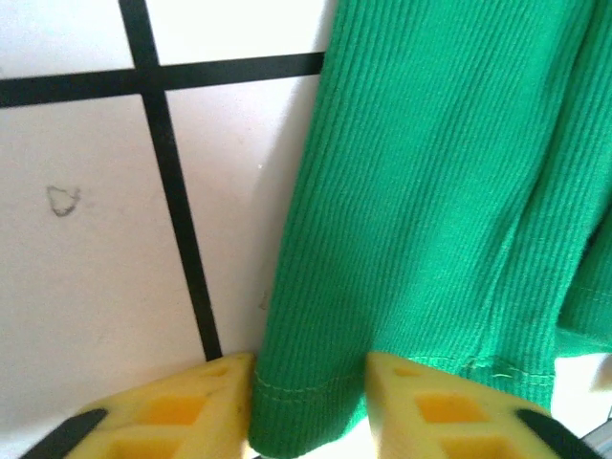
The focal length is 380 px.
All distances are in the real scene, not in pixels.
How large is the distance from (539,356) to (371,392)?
2.52 inches

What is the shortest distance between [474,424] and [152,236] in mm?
64

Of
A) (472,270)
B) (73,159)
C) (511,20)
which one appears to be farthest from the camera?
(472,270)

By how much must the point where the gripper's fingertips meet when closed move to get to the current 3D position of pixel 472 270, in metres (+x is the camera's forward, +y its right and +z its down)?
(0.011, 0.045, -0.024)

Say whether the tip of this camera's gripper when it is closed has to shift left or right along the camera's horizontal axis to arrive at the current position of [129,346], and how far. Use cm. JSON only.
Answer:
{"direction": "left", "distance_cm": 3.7}

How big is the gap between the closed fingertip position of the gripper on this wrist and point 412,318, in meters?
0.030

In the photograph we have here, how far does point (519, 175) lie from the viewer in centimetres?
9.8

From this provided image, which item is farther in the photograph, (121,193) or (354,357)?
(354,357)

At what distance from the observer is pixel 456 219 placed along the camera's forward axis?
3.75 inches

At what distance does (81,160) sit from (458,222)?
8.4 cm

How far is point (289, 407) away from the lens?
8.4 centimetres

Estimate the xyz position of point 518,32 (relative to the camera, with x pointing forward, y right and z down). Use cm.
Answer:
(8.4, 4.8, -4.5)

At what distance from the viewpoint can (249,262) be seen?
8.2 centimetres

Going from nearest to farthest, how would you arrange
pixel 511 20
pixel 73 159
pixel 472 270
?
pixel 73 159 < pixel 511 20 < pixel 472 270

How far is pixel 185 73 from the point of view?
0.064m

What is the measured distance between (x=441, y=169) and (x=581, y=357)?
5.62 inches

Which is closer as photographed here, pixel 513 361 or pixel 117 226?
pixel 117 226

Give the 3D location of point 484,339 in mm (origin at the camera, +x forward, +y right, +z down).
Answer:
(112, 54, 32)

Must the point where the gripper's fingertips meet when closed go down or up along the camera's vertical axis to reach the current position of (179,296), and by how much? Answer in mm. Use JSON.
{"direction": "up", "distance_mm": 21}

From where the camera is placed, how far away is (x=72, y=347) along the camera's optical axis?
0.072m

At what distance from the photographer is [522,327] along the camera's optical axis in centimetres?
11.1

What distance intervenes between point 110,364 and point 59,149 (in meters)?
0.044

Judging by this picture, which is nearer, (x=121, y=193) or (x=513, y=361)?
(x=121, y=193)

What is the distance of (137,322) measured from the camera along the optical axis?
2.99 inches

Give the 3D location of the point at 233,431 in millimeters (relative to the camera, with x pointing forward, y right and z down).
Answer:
(62, -12, 33)

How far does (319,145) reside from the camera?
74mm
